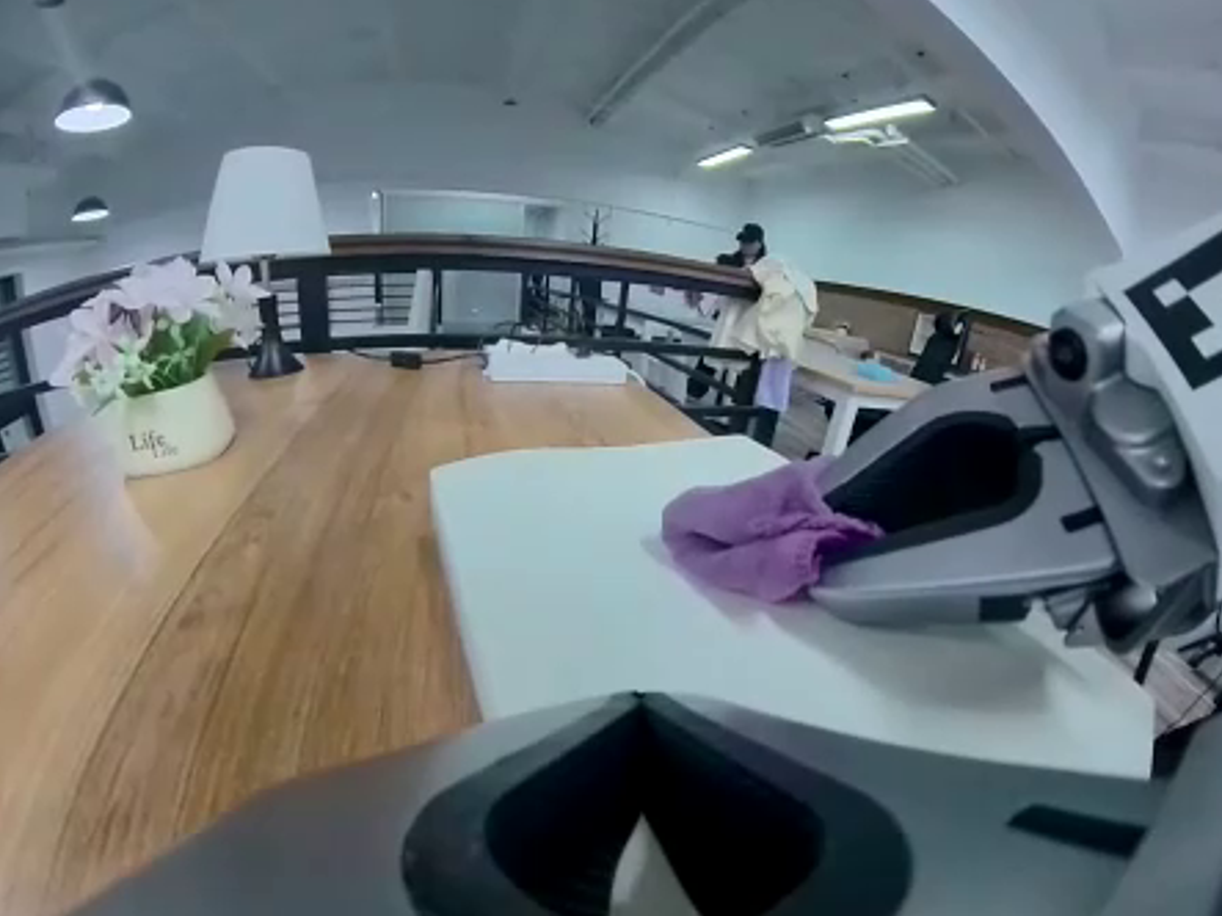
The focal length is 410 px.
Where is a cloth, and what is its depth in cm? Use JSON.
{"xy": [751, 536], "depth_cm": 14.9}
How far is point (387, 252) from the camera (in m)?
0.73
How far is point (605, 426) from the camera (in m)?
0.50
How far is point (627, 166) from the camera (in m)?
4.58
